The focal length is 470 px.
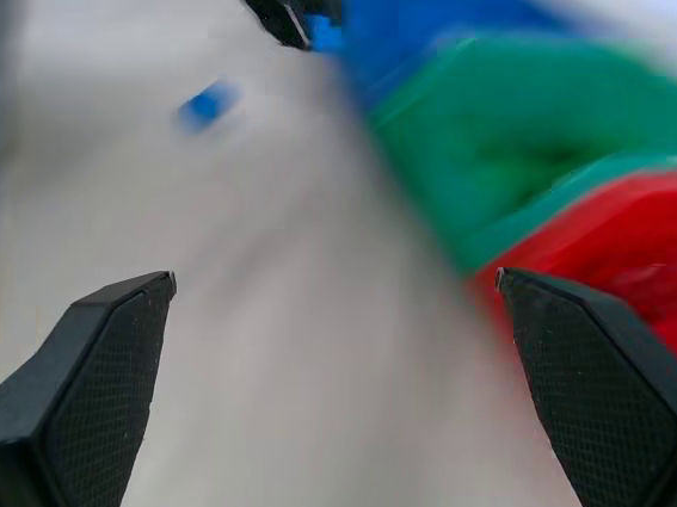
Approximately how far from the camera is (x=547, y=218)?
0.611ft

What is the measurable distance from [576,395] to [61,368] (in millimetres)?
76

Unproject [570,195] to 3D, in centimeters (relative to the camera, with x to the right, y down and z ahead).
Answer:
(8.9, -2.3, 18.4)

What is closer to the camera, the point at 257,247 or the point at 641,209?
the point at 641,209

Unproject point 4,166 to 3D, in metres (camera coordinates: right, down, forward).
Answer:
(-0.167, -0.044, 0.225)

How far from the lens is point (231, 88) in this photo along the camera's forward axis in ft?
1.022

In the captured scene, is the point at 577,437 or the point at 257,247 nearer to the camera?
the point at 577,437

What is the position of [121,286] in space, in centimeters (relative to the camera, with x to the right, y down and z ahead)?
(-3.9, 0.6, 8.2)

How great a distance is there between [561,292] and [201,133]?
0.240 meters

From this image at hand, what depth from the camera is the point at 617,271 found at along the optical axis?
0.197m

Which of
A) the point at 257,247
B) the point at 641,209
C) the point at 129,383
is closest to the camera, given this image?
the point at 129,383

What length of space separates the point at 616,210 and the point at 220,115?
0.221m

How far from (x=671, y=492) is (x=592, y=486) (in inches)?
0.55

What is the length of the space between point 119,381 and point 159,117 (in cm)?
24.3

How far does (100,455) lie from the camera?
64 mm

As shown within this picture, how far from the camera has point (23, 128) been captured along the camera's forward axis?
24.7cm

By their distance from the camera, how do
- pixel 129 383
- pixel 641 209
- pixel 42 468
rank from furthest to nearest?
pixel 641 209, pixel 129 383, pixel 42 468

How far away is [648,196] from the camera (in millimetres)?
174

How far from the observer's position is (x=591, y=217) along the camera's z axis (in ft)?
0.579

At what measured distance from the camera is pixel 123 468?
7.2 cm

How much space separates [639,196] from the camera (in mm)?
172

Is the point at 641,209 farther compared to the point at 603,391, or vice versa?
the point at 641,209
